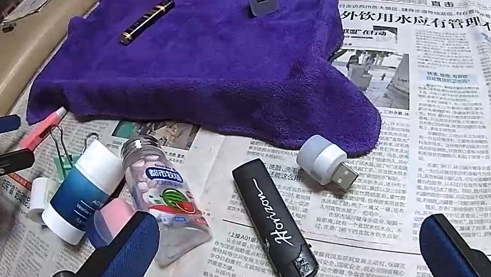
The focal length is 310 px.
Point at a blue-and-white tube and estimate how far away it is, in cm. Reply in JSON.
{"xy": [82, 191], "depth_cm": 17.1}
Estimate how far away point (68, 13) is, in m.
0.413
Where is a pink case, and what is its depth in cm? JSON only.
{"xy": [115, 219], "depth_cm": 16.8}
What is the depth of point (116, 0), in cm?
36.4
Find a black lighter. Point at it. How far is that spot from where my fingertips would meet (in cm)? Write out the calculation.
Where the fingertips would meet: at (291, 212), depth ≈ 12.9 cm
Black lighter: at (275, 224), depth ≈ 16.0 cm
Forward = object depth − fingertip depth = 16.0 − 12.9 = 3.1 cm
Right of the fingertips ≈ -0.9 cm
Down from the fingertips ≈ 1.6 cm
Straight-line distance = √(forward² + right² + down²) = √(3.1² + (-0.9)² + 1.6²) = 3.6 cm
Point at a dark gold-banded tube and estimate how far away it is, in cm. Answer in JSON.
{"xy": [148, 20], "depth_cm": 32.5}
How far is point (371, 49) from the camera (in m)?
0.243
